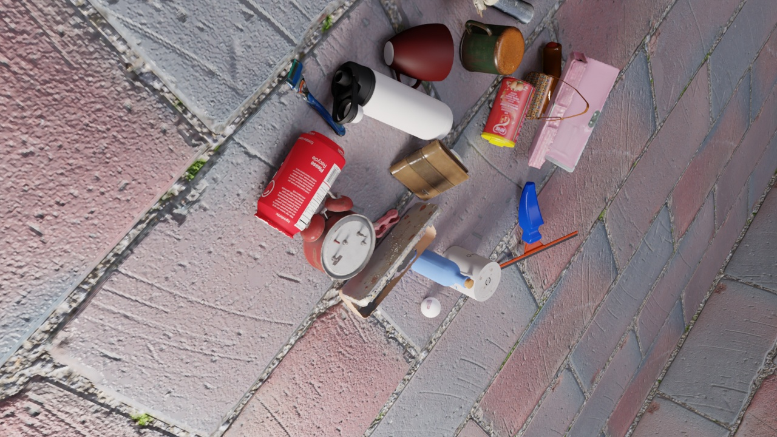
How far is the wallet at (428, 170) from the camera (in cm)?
96.4
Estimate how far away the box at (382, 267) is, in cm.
95.9
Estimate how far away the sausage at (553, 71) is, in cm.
116.1
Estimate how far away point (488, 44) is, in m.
0.919
